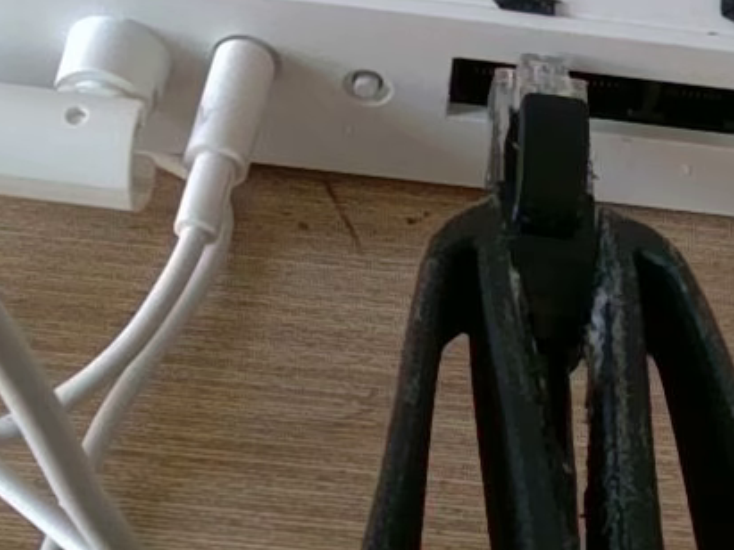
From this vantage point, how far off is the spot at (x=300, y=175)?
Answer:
Around 0.184 m.
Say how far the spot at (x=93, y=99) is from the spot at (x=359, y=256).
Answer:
They're about 0.045 m apart.
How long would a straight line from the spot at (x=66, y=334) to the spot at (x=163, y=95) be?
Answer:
My estimate is 0.037 m.
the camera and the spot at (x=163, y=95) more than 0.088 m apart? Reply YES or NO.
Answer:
YES
